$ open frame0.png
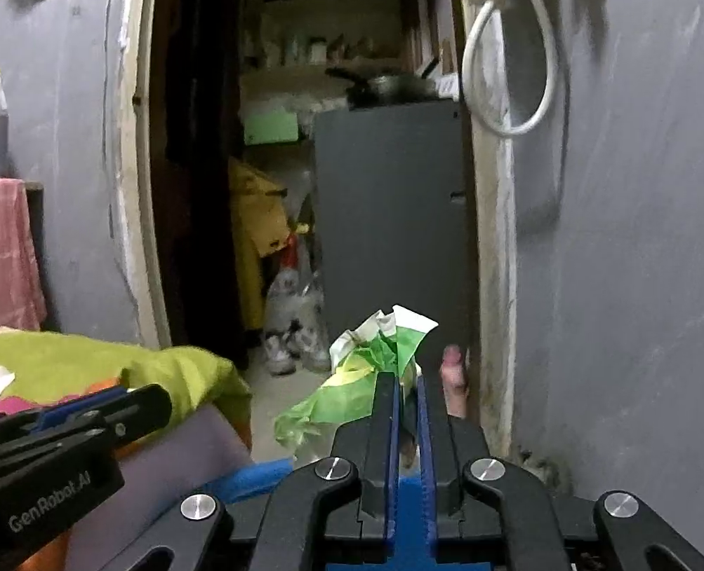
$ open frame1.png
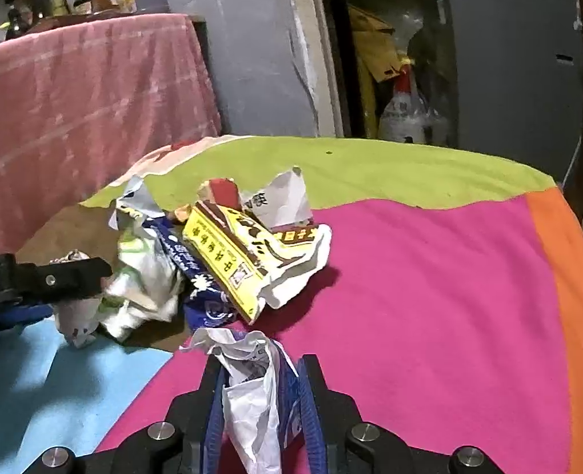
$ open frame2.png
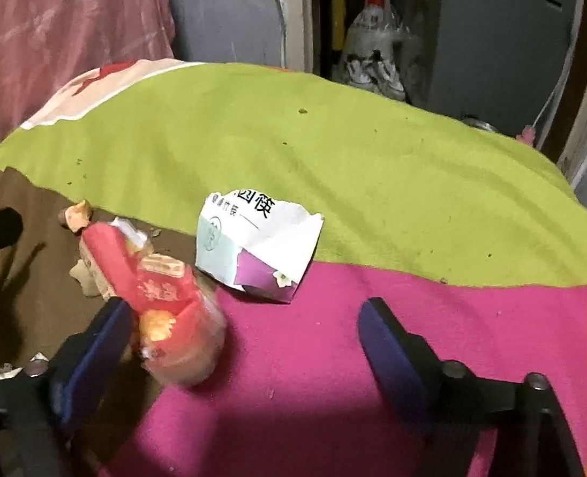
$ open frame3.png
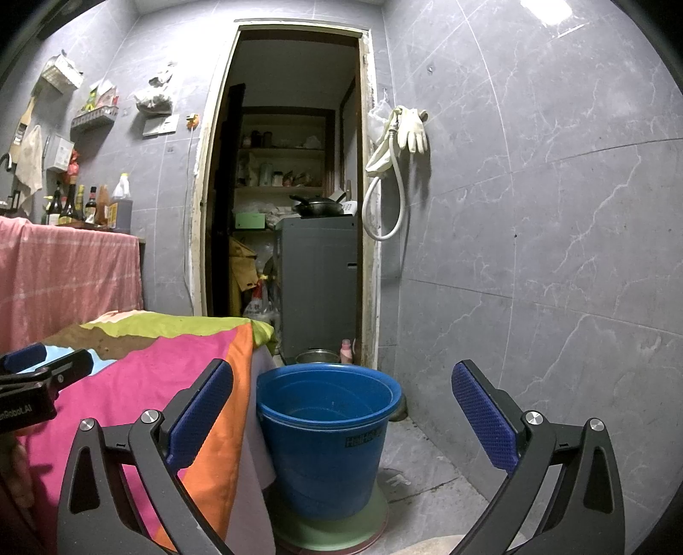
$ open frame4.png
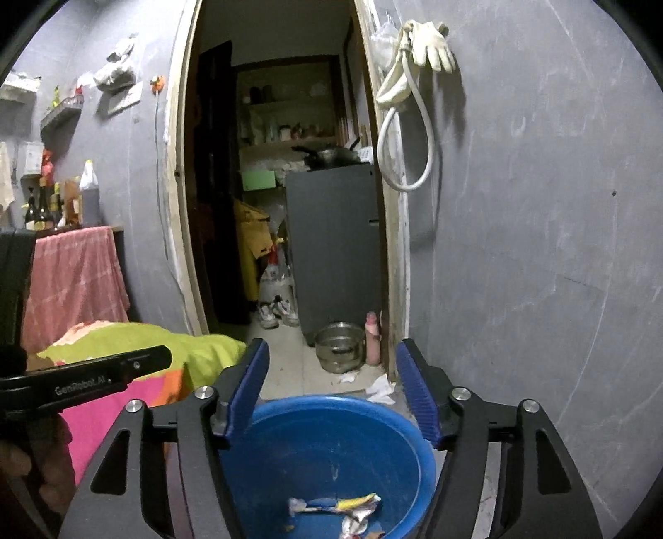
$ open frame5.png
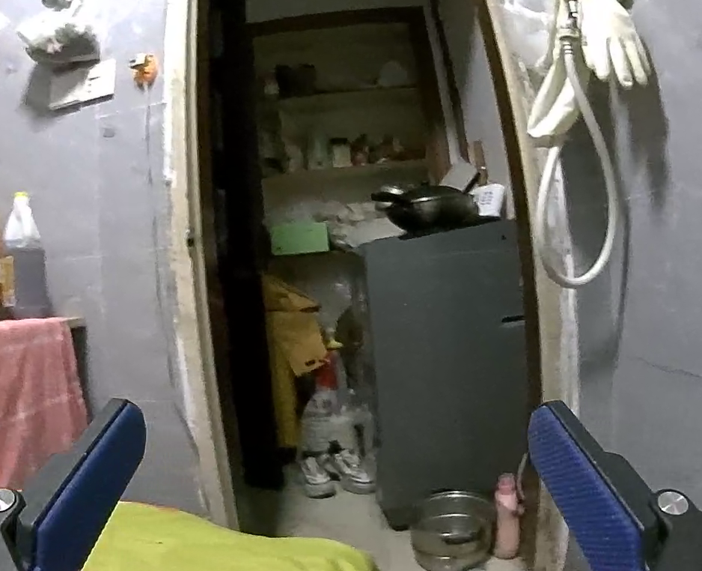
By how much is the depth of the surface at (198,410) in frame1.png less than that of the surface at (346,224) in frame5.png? 1.943 m
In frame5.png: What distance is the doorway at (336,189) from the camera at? Approx. 2.071 m
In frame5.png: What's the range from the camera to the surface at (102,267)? Approx. 0.811 m
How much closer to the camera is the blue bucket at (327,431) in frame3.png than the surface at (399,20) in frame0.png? 1.483 m
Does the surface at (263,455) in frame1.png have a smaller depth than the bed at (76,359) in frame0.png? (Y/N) Y
